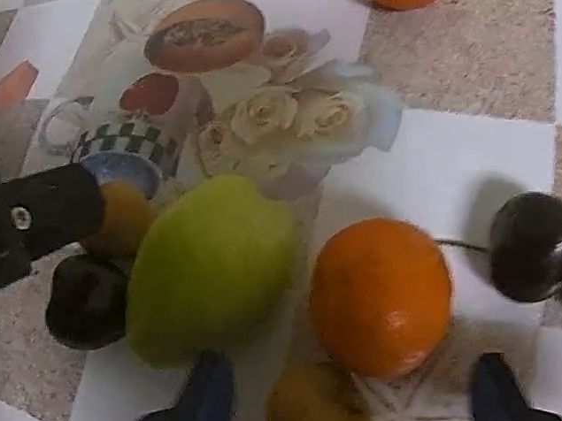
Q1. Out of the small yellow-brown fruit at (316, 414) and the orange at (381, 290), which is the smaller object in actual size?
A1. the small yellow-brown fruit

Q2. Given the orange at (381, 290), is the small yellow-brown fruit at (316, 414) down or up from it in the picture?
A2. down

Q3. Would the green fruit at (213, 262) turn out narrow enough for fingers spreading to 6cm? (yes/no)
A3. yes

Q4. With respect to the picture, does the green fruit at (213, 262) head down or up to reach the small yellow-brown fruit at (316, 414)?
A4. down

Q5. Consider the green fruit at (213, 262). Is the small yellow-brown fruit at (316, 414) to its right or its left in the image?
A5. right

Q6. With the green fruit at (213, 262) as the reference, is the orange at (381, 290) to its left or right in the image?
A6. right

